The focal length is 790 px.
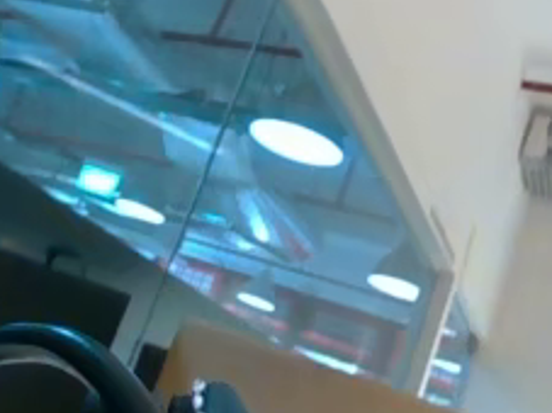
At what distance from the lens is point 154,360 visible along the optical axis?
1164 mm

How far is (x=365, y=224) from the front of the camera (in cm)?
265.9

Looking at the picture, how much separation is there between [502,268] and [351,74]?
9.088ft

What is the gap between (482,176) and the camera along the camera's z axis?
299.0 centimetres

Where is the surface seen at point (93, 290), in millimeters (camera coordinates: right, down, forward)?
(-242, 111, 1031)

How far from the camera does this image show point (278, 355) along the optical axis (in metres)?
1.08

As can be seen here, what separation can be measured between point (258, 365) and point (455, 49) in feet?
4.28

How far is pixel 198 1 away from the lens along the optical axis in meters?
1.63

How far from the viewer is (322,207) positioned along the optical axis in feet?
8.34

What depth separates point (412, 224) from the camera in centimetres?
249.0

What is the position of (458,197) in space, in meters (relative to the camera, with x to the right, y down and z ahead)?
(0.594, -0.034, 2.750)

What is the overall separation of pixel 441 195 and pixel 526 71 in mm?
1077

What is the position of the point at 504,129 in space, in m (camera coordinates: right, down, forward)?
(0.823, -0.287, 3.026)

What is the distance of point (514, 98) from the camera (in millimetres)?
3036

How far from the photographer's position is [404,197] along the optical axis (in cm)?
222.6

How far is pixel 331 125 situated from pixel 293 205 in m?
0.53
